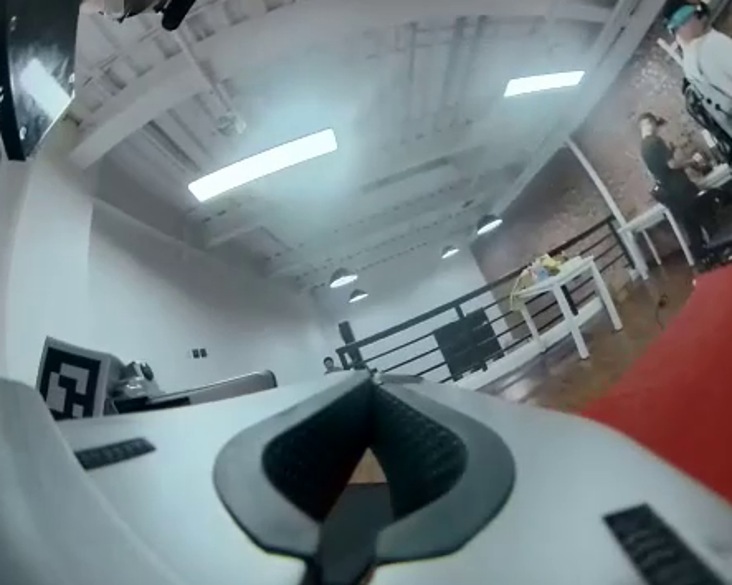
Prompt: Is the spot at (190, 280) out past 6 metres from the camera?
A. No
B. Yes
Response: A.

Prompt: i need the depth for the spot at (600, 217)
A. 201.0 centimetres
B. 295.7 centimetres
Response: B.

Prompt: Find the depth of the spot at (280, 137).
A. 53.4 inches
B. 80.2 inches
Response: B.

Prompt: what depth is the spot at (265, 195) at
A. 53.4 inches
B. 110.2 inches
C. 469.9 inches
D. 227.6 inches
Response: B.

